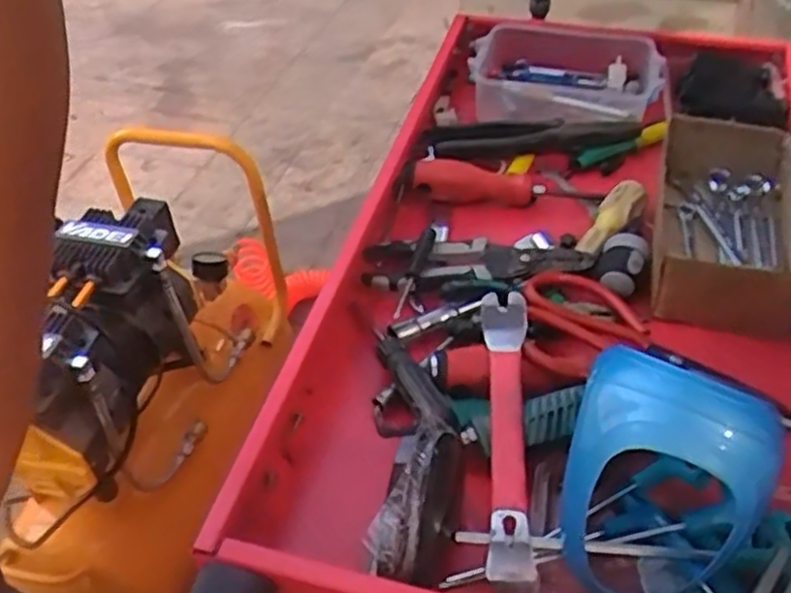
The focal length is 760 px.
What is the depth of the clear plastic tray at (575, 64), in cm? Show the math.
Opposite edges: (468, 67), (666, 67)
True span ≈ 20.8 cm
Span in pixels = 666 - 468 = 198 px
Distance = focal length × true span / span in pixels = 760 × 20.8 / 198 = 79.8 cm
